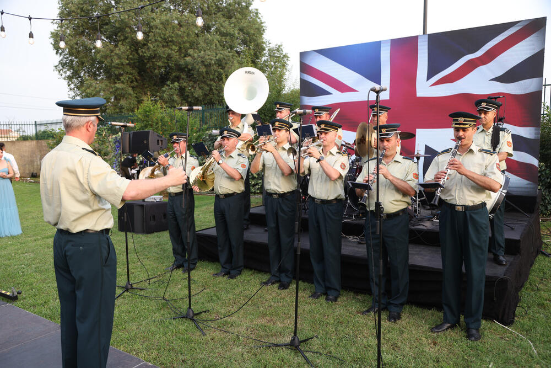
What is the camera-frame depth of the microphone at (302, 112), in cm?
343.0
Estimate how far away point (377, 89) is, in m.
2.742
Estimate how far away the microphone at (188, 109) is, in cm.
385.3
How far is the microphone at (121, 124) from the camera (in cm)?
466.0
